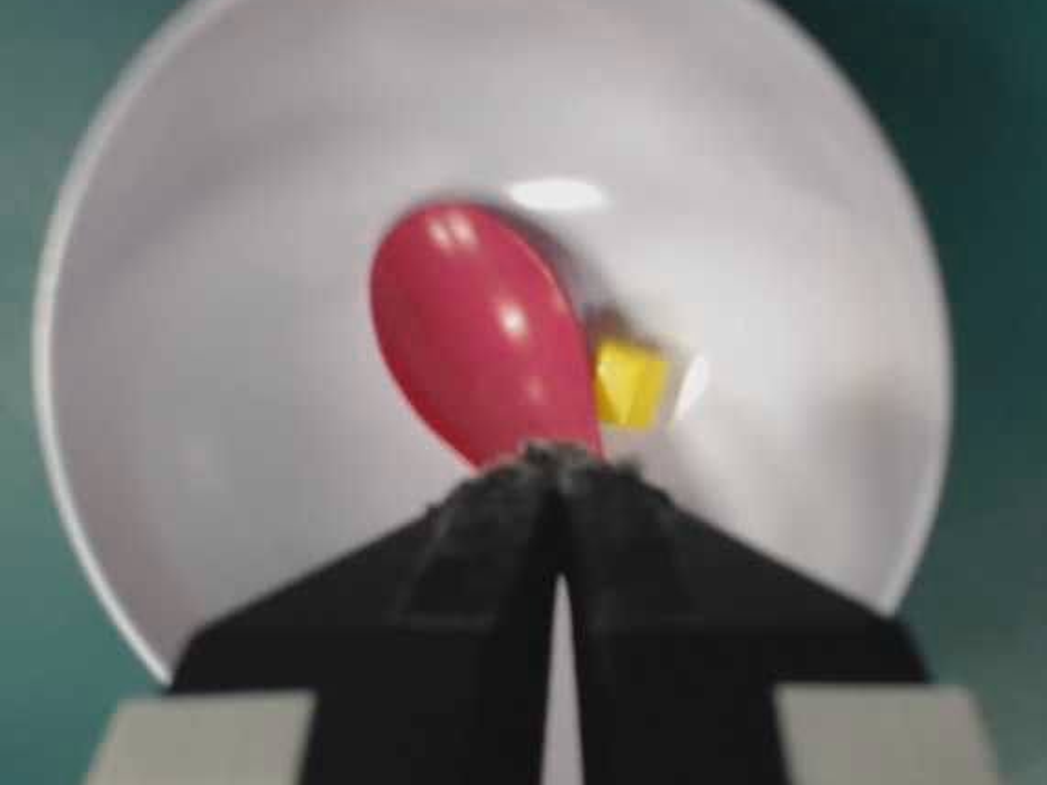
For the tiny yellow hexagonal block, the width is 14 mm.
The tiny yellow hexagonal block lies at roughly 238 mm from the camera.
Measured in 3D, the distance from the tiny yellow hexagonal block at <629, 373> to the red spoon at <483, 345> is 31 mm.
